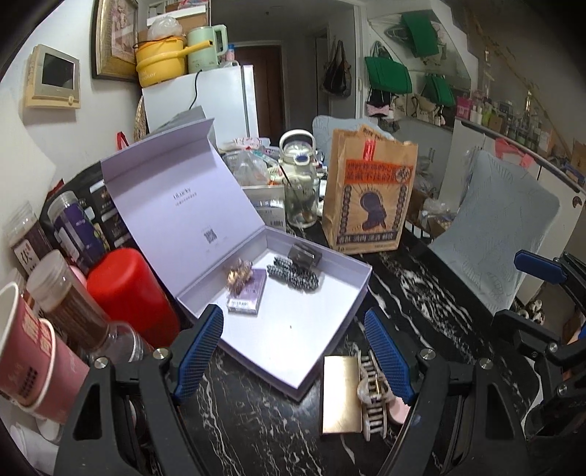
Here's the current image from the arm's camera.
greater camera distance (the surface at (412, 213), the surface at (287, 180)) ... The surface at (412, 213).
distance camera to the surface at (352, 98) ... 1671 millimetres.
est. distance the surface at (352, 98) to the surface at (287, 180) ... 1769 millimetres.
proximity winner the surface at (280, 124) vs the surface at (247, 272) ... The surface at (247, 272).
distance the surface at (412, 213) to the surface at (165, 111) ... 1865 millimetres.
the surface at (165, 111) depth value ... 725 millimetres.
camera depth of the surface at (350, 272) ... 373 millimetres.
